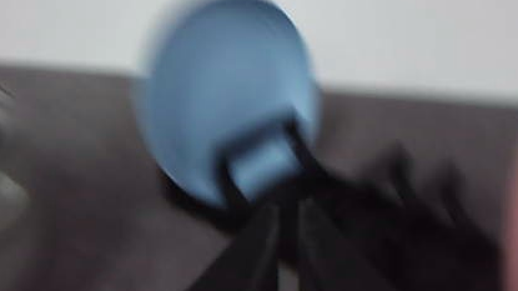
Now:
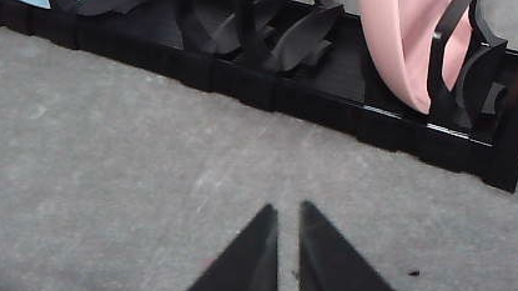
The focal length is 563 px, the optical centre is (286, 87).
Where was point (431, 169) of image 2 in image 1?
out of view
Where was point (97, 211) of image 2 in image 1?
out of view
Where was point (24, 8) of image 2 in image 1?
[199, 201]
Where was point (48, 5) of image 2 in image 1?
[219, 202]
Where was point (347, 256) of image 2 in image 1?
on the gripper
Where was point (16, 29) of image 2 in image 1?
[189, 214]
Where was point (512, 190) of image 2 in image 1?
out of view
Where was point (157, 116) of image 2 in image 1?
out of view
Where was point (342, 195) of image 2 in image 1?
out of view
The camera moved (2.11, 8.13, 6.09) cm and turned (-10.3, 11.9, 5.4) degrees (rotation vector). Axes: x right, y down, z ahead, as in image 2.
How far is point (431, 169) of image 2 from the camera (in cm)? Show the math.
In image 1: out of view, so can't triangulate
Estimated depth ≈ 30.7 cm
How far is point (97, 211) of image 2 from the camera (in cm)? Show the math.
In image 1: out of view, so can't triangulate
Estimated depth ≈ 28.1 cm
